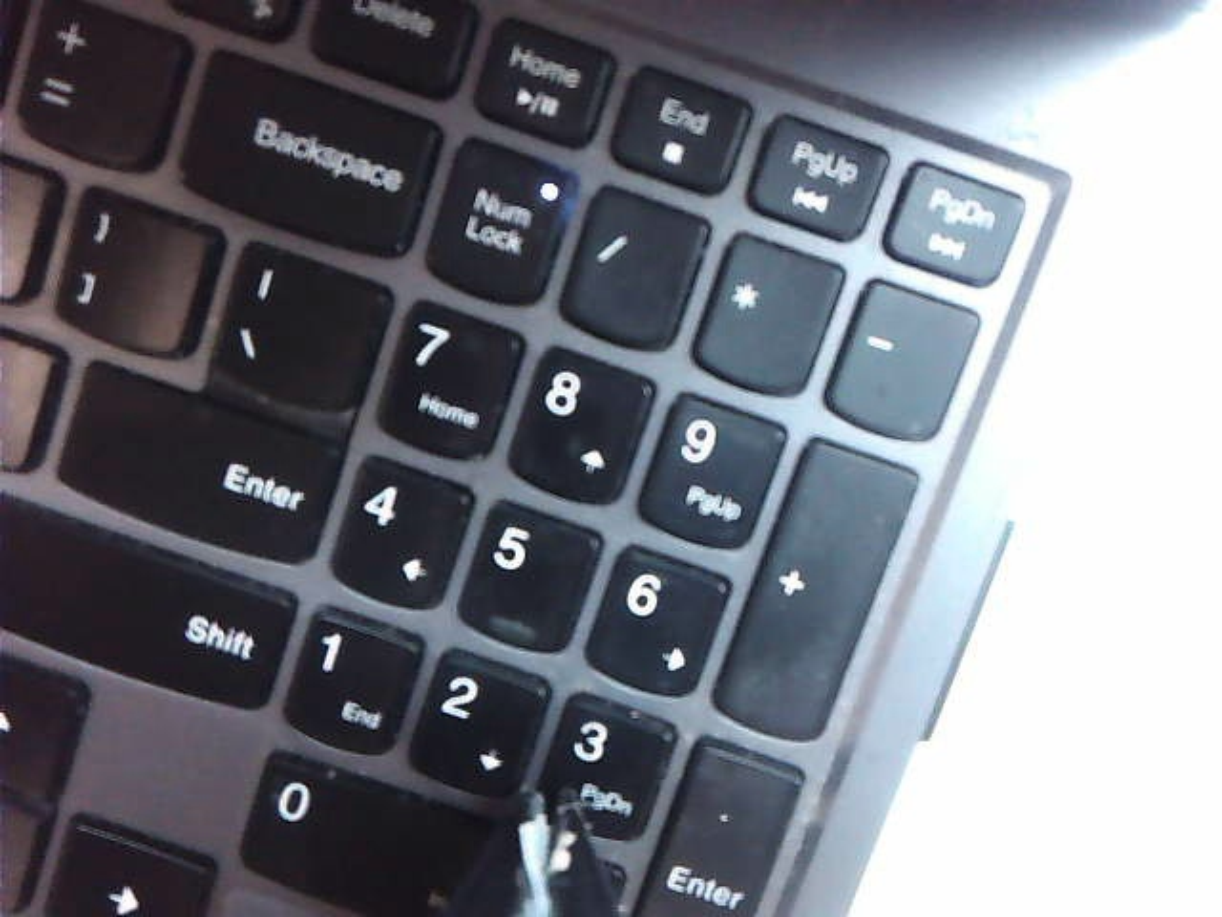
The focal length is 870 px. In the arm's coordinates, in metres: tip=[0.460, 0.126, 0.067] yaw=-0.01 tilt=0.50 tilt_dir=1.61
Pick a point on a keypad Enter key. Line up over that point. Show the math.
Keypad Enter key: pixel (716, 849)
Going straight down, the gripper lands at: (549, 765)
Gap right in the picture ≈ 0.020 m
Gap up in the picture ≈ -0.010 m
Picture right, in the arm's axes = (cos(yaw), sin(yaw)) = (cos(-0.01), sin(-0.01)) = (1.000, -0.010)
Picture up, in the arm's axes = (-sin(yaw), cos(yaw)) = (0.010, 1.000)
Move = gap right * picture right + gap up * picture up = 0.020 * (1.000, -0.010) + (-0.010) * (0.010, 1.000) = (0.020, -0.010) m
New position = tip + move = (0.460, 0.126) + (0.020, -0.010) = (0.480, 0.116) m
Distance to move = sqrt(0.020^2 + (-0.010)^2) = 0.022 m
Lined up to begin with (within 0.02 m)? 0.022 >= 0.02, so no
